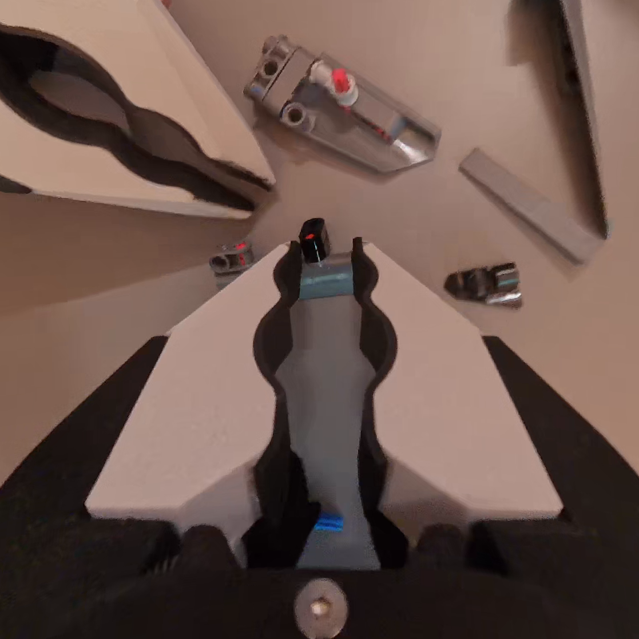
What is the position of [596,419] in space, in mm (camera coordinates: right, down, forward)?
(85, 30, 143)

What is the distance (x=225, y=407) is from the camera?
80 millimetres

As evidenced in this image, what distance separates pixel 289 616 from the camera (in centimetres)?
5.1

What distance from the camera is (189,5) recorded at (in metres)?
0.167

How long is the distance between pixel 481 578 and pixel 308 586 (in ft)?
0.064

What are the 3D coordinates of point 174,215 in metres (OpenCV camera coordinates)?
(-0.055, -0.040, 0.173)

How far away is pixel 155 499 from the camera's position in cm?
6.6

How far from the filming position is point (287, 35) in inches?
6.26

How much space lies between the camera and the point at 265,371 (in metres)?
0.091

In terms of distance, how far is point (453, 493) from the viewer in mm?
67

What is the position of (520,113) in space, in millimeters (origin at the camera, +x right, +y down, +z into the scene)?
(64, -67, 143)

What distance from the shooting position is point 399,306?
10.2cm

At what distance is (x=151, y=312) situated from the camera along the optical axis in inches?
6.97
